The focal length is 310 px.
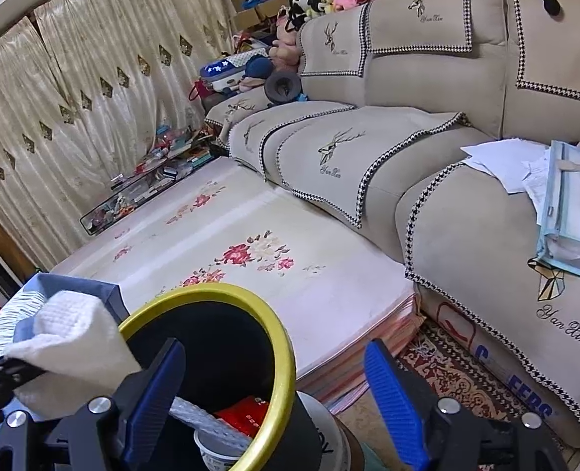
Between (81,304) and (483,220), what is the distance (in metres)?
0.649

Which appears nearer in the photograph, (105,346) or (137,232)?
(105,346)

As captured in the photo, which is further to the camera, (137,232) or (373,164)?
(137,232)

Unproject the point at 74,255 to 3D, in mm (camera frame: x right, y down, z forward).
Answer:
(-1773, 122, 2096)

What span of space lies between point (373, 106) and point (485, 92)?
0.608 metres

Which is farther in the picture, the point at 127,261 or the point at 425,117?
the point at 127,261

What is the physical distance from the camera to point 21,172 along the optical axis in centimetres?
190.9

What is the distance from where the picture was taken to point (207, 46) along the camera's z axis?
2315mm

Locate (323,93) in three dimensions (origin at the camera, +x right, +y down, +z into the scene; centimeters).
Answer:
(20.6, -84.8, 169.7)

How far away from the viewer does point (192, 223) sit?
159.5cm

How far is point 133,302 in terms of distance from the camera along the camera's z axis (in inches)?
47.65

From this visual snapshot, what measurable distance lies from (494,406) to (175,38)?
3.086 meters

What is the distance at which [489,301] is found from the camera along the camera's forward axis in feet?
1.656

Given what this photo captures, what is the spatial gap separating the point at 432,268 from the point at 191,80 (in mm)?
2578

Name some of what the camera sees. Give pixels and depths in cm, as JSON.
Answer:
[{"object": "white bucket", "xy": [335, 449], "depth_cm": 35.2}]

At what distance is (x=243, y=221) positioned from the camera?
1.411m

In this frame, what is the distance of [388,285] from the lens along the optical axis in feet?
2.708

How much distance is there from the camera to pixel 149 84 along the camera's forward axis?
7.380ft
